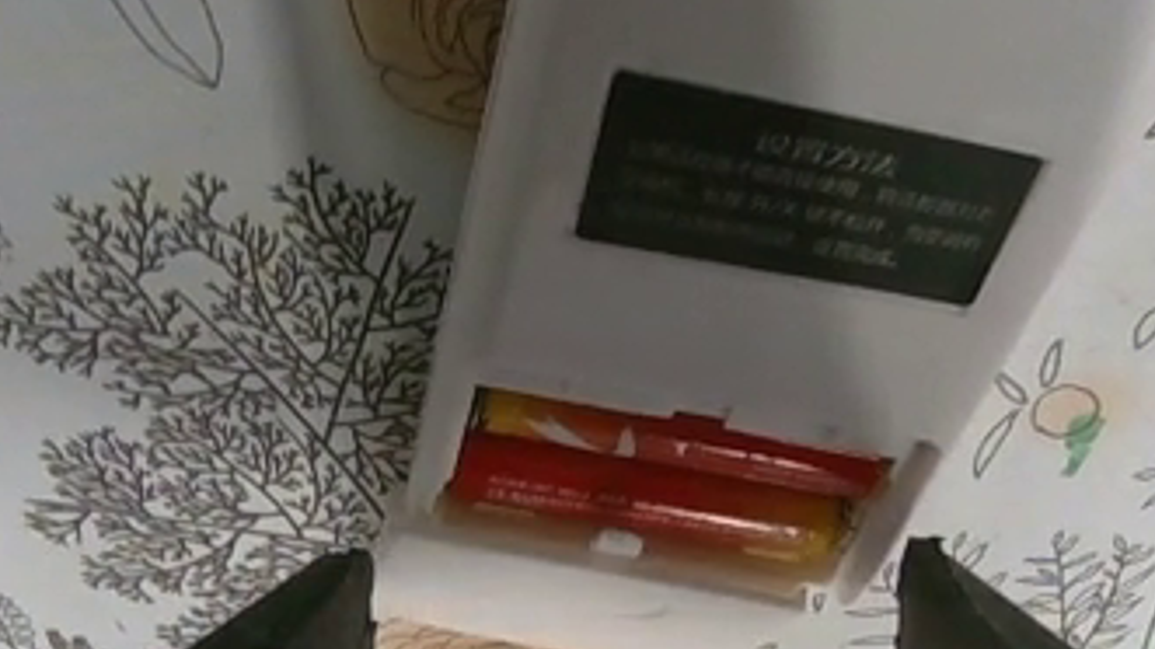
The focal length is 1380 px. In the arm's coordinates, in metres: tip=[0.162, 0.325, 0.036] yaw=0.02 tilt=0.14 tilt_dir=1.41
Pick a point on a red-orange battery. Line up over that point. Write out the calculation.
Red-orange battery: pixel (671, 507)
Going straight down, the gripper lands at: (633, 563)
Offset right in the image ≈ 0.004 m
Offset up in the image ≈ 0.008 m
Image right, in the arm's axes = (cos(yaw), sin(yaw)) = (cos(0.02), sin(0.02)) = (1.000, 0.020)
Image up, in the arm's axes = (-sin(yaw), cos(yaw)) = (-0.020, 1.000)
Move = offset right × image right + offset up × image up = 0.004 × (1.000, 0.020) + 0.008 × (-0.020, 1.000) = (0.004, 0.008) m
Target = tip + move = (0.162, 0.325) + (0.004, 0.008) = (0.166, 0.333) m
Length of the move = √(0.004² + 0.008²) = 0.009 m
Lined up to begin with (within 0.02 m)? 0.009 < 0.02, so yes
